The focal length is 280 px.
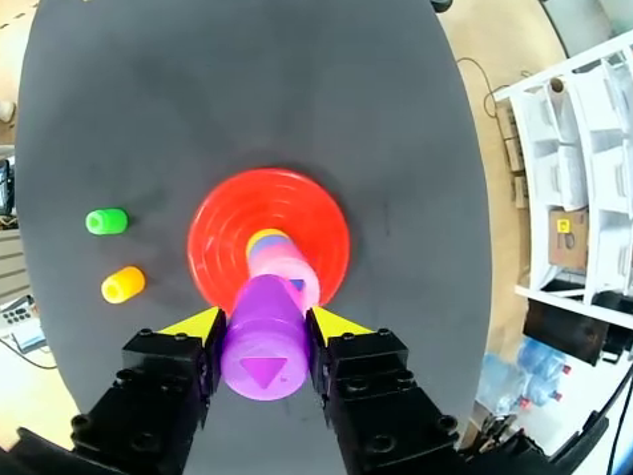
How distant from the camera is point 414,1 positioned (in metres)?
0.30

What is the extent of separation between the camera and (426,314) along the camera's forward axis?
348 mm

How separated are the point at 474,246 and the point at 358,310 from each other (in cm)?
18.8

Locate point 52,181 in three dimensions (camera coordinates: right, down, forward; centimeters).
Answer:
(-33.1, -6.3, 23.4)

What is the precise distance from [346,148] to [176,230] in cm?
21.0

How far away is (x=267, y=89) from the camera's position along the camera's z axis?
0.921 ft

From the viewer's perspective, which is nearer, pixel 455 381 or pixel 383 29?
pixel 383 29

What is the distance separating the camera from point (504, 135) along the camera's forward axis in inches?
47.98

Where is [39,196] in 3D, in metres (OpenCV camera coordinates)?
(-0.359, -0.044, 0.230)

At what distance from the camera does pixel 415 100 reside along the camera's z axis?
12.48 inches

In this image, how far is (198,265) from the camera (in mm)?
264

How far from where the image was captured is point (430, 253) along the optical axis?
33.9 cm

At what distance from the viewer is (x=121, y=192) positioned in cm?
25.9

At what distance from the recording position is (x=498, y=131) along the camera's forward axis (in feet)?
3.99

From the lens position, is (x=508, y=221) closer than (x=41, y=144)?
No

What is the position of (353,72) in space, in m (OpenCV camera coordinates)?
(0.051, -0.197, 0.298)

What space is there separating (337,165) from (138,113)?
23.9cm

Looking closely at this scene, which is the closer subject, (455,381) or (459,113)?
(459,113)

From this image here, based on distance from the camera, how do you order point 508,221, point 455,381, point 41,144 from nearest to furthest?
1. point 41,144
2. point 455,381
3. point 508,221

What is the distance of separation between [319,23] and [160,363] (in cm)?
38.0

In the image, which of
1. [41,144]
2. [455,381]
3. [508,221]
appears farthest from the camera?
[508,221]

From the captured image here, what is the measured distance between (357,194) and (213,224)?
6.24 inches
